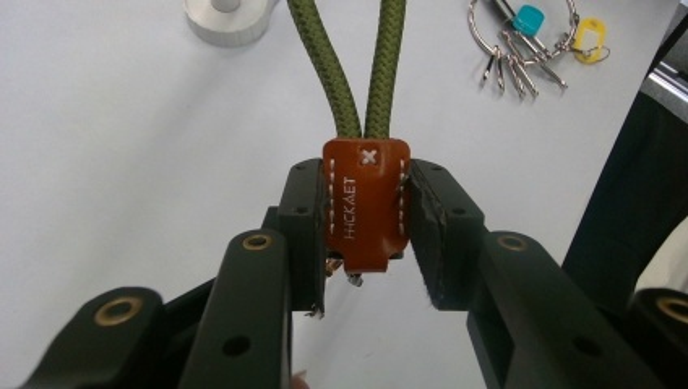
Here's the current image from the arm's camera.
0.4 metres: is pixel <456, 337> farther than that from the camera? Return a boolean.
false
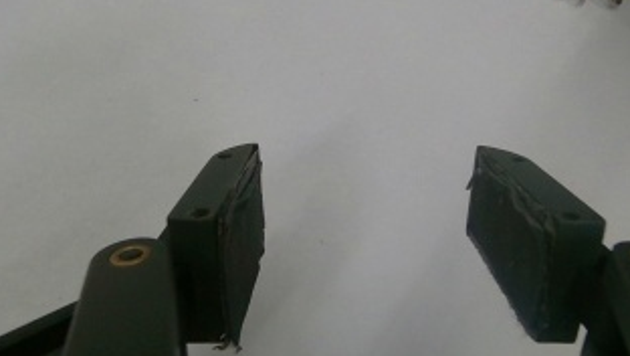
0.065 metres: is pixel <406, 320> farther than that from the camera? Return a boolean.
true
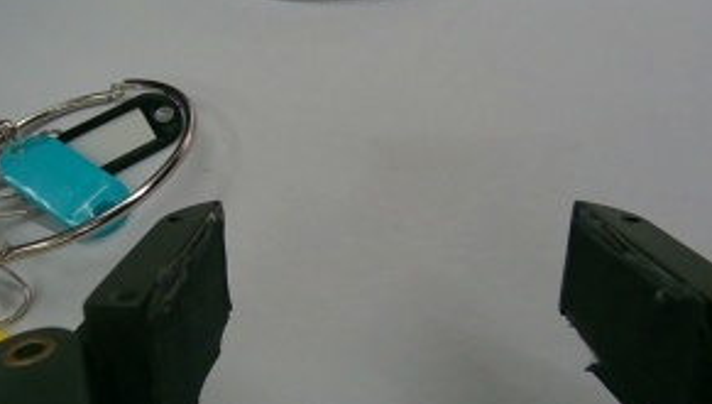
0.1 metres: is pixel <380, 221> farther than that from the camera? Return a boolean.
true
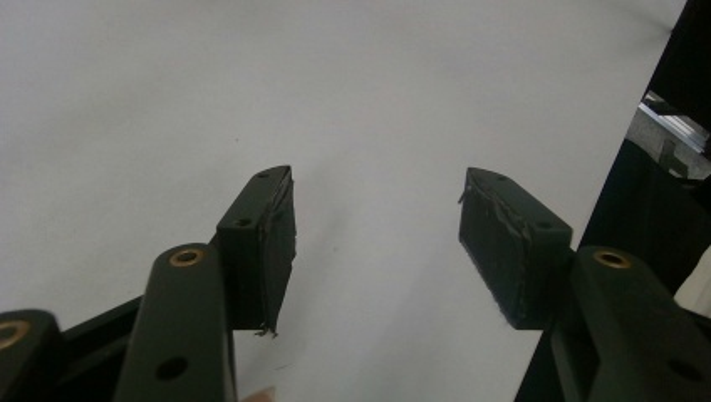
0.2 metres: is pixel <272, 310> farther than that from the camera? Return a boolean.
false
